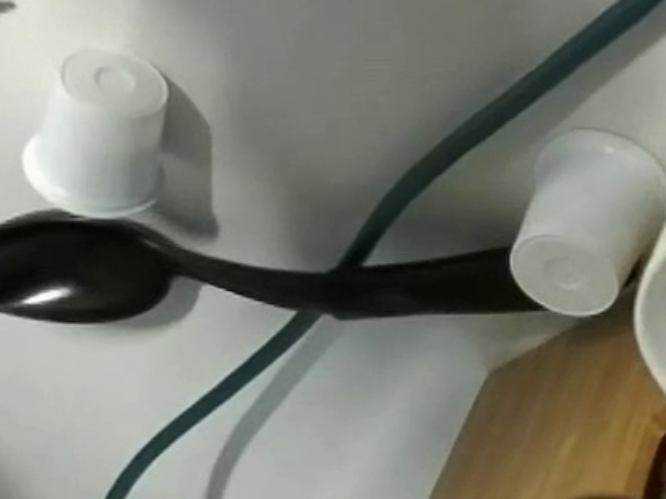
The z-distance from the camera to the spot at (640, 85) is 14.2 inches.
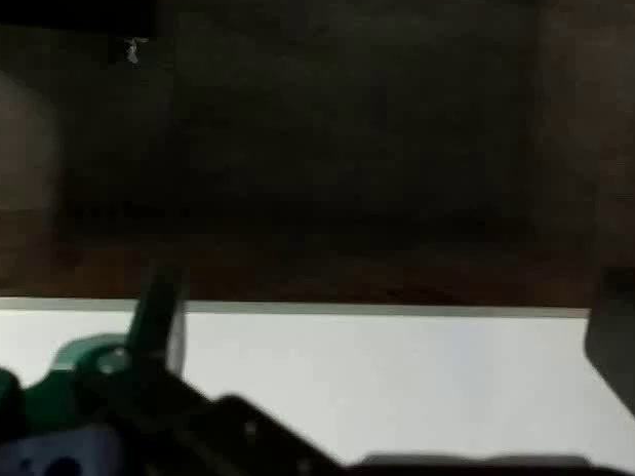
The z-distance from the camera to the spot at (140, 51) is 50.2 inches.
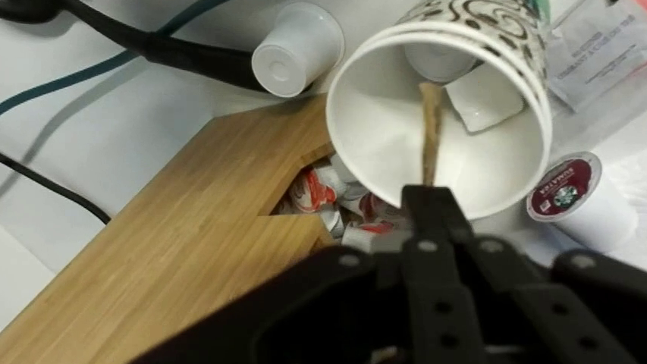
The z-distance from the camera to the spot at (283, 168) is 12.3 inches.
